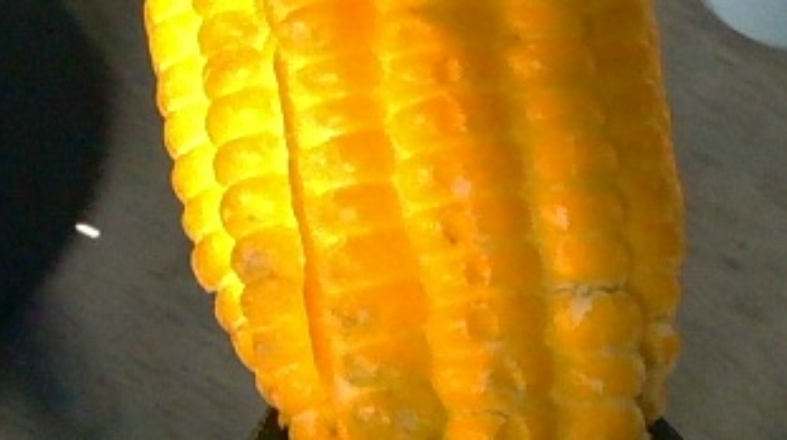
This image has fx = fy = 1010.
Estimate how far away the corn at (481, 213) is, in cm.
8.3
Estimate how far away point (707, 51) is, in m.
0.28
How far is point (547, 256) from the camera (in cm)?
7.4
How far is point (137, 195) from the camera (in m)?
0.30
